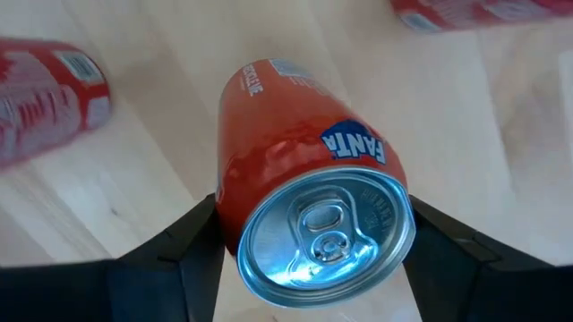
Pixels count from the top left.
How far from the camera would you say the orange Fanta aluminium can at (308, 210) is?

7.7 cm.

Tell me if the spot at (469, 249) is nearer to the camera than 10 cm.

Yes.

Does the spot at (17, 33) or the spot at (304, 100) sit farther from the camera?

The spot at (17, 33).

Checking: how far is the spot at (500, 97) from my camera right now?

20.5 cm.

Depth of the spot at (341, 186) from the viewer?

7.6 cm.

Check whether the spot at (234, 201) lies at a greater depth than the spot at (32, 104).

No.

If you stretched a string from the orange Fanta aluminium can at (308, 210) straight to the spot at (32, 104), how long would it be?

13.4 cm.

